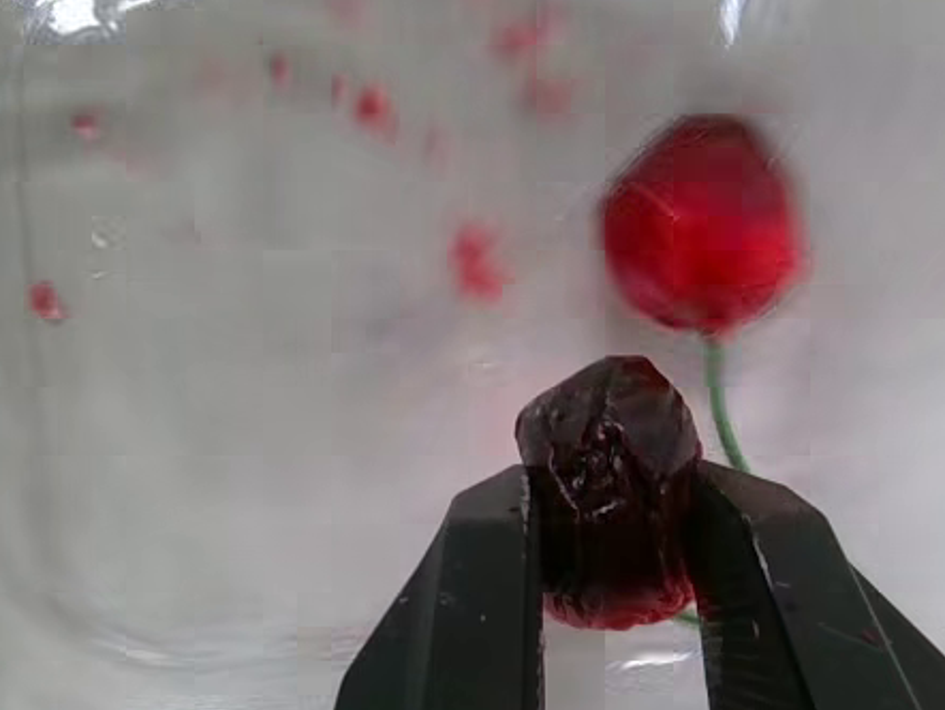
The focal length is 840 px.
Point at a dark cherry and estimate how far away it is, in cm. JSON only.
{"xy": [601, 469], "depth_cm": 9.1}
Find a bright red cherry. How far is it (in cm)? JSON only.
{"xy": [702, 227], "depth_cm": 13.1}
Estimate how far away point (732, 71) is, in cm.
13.5
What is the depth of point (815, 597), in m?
0.069
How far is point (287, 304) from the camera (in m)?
0.128
